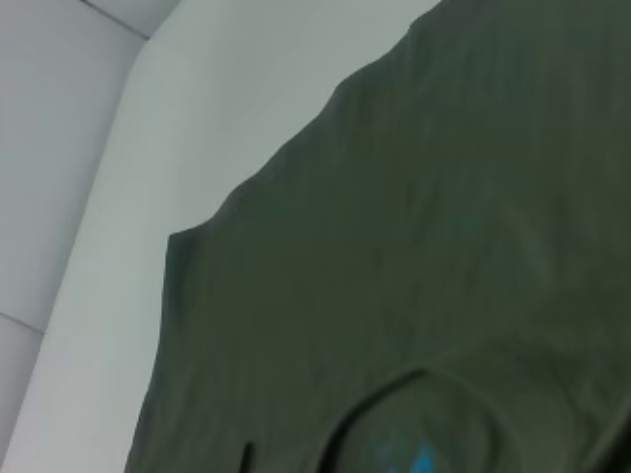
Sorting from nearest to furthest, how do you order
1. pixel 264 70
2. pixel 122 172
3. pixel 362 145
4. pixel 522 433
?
pixel 522 433, pixel 362 145, pixel 264 70, pixel 122 172

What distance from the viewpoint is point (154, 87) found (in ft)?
3.71

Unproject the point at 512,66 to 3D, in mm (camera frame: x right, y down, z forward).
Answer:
(90, -78, 533)

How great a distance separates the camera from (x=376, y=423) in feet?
1.61

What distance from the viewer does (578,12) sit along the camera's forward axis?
50.5 cm

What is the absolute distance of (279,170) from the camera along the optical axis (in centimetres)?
72.8

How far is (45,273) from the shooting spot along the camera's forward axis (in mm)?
1090

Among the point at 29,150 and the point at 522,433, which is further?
the point at 29,150

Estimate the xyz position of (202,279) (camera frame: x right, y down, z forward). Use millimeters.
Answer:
(-73, 28, 758)

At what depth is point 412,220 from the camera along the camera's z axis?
0.55 m

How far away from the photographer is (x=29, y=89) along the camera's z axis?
3.812 ft

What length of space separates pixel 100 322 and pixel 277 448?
0.39 meters

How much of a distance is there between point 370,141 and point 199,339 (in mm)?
173

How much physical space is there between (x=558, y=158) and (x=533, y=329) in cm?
7.7

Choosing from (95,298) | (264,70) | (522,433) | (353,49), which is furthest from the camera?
(95,298)

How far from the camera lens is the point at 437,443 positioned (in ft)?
1.47

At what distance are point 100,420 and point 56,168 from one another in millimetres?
405

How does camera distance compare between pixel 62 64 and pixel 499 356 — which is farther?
pixel 62 64

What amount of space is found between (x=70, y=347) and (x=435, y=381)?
0.55 meters

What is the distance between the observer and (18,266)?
3.532 ft

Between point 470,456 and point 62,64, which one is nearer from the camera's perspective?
point 470,456

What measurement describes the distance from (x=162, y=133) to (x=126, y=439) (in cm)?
35.7

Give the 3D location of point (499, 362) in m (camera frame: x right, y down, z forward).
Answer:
(0.068, 0.047, 0.436)
